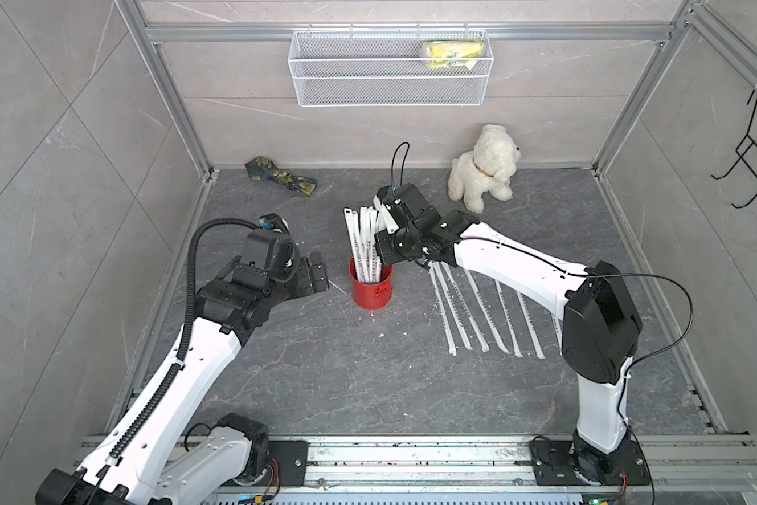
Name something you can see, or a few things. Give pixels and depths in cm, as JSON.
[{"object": "camouflage cloth piece", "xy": [262, 167], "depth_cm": 117.9}, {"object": "yellow sponge in basket", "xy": [442, 56], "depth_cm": 86.7}, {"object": "white wire mesh basket", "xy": [418, 63], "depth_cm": 91.8}]
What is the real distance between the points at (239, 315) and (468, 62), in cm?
69.4
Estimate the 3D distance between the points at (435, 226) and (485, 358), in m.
0.391
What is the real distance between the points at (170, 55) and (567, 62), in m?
0.966
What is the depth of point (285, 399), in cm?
82.7
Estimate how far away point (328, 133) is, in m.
1.182
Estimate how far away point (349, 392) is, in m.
0.835
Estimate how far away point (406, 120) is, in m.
1.150
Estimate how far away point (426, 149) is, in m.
1.215
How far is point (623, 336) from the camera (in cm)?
51.3
